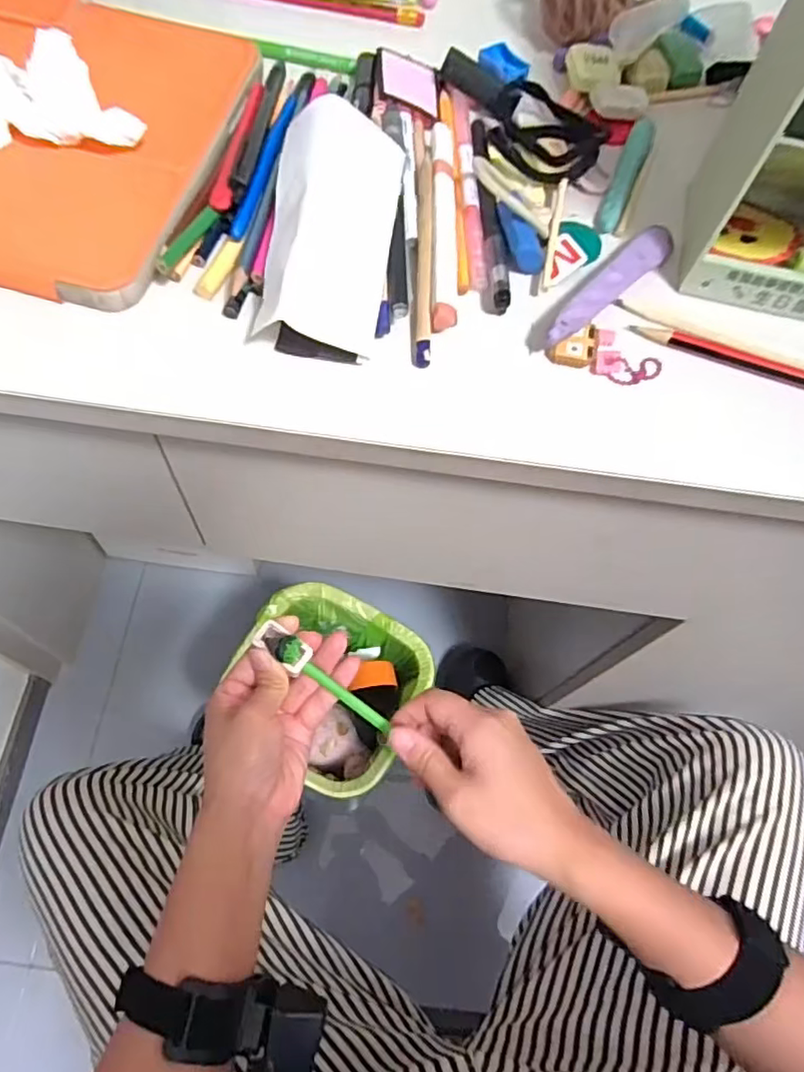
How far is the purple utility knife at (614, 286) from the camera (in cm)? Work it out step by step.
Edges: (544, 337), (671, 236)
Real size across the line of sight ≈ 8.2 cm
Size in the image = sqrt((671 - 544)^2 + (337 - 236)^2) = 162 px
Focal length ≈ 620 px
Distance from the camera = focal length * real size / size in the image = 620 * 8.2 / 162 = 31.4 cm
